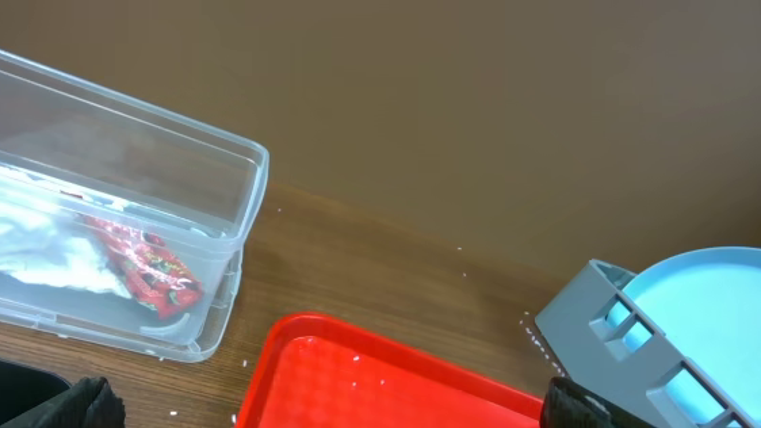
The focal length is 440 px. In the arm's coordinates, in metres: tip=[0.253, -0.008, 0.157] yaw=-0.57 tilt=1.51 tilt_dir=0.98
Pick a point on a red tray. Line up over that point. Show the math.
Red tray: pixel (366, 415)
Going straight down, the gripper lands: below the picture
Gap right in the picture ≈ 0.095 m
Gap up in the picture ≈ 0.152 m
Picture right, in the arm's axes = (cos(yaw), sin(yaw)) = (cos(-0.57), sin(-0.57)) = (0.842, -0.540)
Picture up, in the arm's axes = (-sin(yaw), cos(yaw)) = (0.540, 0.842)
Move = gap right × picture right + gap up × picture up = 0.095 × (0.842, -0.540) + 0.152 × (0.540, 0.842) = (0.162, 0.077) m
New position = tip + move = (0.253, -0.008) + (0.162, 0.077) = (0.415, 0.069) m
Distance to move = √(0.162² + 0.077²) = 0.179 m
Lined up to begin with (within 0.02 m)? 0.179 ≥ 0.02, so no
